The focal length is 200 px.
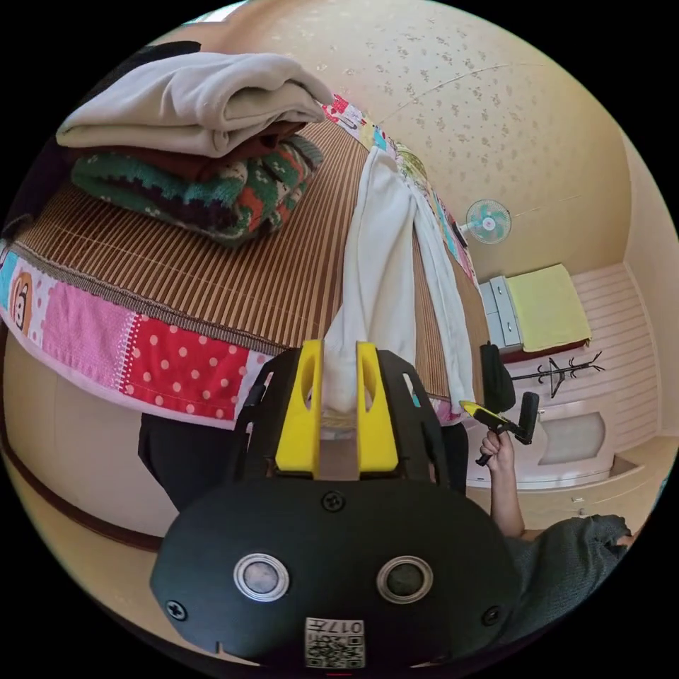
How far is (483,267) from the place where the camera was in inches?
79.75

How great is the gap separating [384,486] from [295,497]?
26 mm

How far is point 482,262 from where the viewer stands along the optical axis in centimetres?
196.4

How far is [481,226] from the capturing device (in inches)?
49.66

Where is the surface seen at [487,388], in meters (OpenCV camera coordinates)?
(0.848, 0.239, 0.971)

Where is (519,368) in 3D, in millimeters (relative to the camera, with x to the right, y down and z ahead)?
(2316, 277, 1988)

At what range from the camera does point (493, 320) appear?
206.4 centimetres

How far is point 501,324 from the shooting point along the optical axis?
1.96m

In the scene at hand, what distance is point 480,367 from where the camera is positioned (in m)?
1.01

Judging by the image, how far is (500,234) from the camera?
122.9 centimetres

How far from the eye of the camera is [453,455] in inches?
24.45

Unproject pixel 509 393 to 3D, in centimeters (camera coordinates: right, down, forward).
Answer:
(105.7, 29.1, 97.9)

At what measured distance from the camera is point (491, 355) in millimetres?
1014
